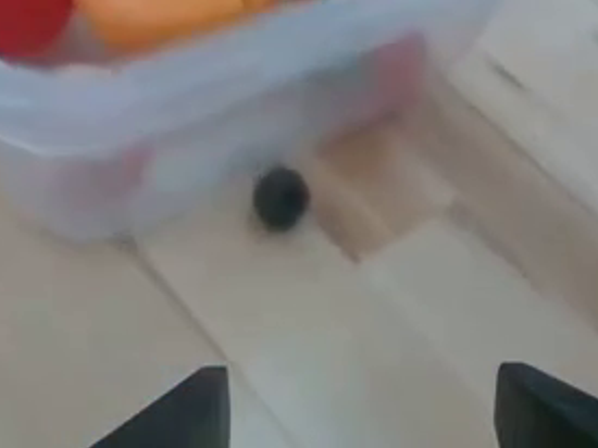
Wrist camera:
Query: I'd like to know the width of the small dark ball.
Result: about 1.6 cm
Query: From the camera, how far is the small dark ball?
Result: about 18.6 cm
